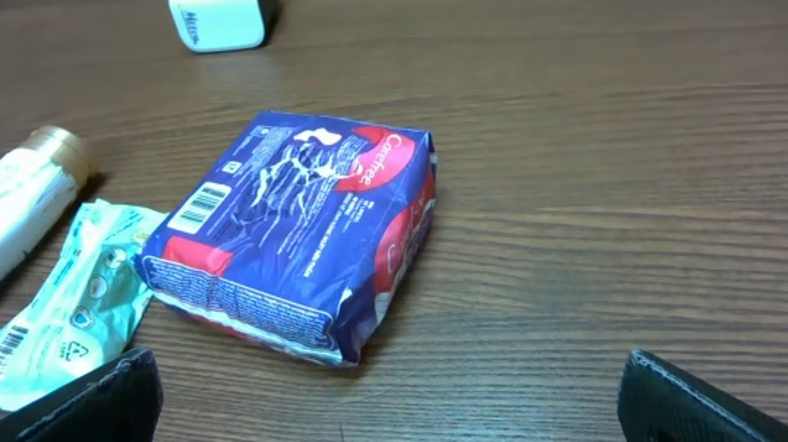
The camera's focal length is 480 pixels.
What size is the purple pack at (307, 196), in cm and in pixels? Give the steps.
True span ≈ 12.9 cm
Endpoints: (236, 334), (347, 121)
Span in pixels = √((347 - 236)² + (334 - 121)²) = 240 px
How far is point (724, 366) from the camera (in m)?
0.211
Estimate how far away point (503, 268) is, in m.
0.262
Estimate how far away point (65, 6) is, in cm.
63.8
